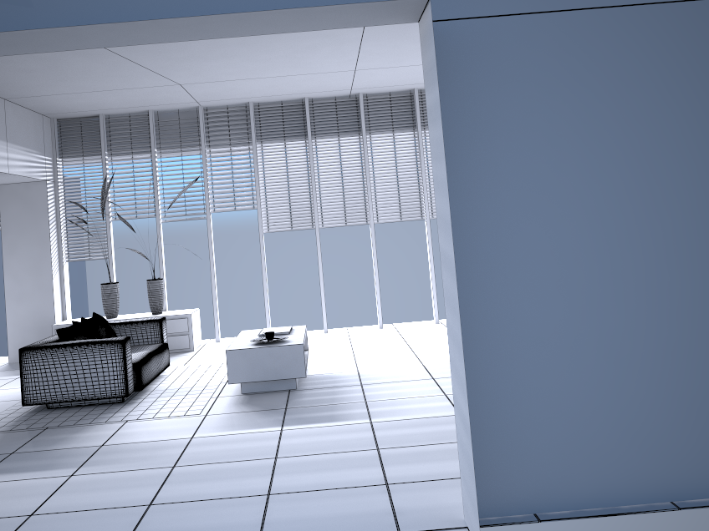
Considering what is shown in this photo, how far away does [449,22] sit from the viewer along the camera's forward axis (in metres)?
3.27

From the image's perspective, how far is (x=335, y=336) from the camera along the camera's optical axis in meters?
9.16

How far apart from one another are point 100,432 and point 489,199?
139 inches

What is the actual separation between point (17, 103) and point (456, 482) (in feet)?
22.4

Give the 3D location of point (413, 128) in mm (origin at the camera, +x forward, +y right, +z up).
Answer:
(9574, 775, 1803)

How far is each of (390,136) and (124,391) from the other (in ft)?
16.3

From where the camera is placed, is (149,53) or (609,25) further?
(149,53)

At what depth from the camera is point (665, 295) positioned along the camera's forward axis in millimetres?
3376

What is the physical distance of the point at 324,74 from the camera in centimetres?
811

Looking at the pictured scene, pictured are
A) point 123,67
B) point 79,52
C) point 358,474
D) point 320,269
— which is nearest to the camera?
point 358,474

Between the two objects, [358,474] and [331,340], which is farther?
[331,340]

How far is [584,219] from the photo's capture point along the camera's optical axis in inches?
132

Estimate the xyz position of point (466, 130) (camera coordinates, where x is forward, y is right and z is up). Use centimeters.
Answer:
(330, 50, 61)

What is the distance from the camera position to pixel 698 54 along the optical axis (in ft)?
10.9

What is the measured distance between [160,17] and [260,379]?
3.63 m

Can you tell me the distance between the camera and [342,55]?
286 inches

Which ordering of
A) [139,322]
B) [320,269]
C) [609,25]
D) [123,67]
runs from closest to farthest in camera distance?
1. [609,25]
2. [123,67]
3. [139,322]
4. [320,269]

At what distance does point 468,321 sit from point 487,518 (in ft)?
2.81

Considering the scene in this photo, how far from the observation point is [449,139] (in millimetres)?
3299

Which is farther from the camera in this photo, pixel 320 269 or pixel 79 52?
pixel 320 269

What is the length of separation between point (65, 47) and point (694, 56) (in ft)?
9.29

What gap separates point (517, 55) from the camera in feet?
10.8

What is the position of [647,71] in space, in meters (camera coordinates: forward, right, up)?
(3.32, 1.33, 0.88)
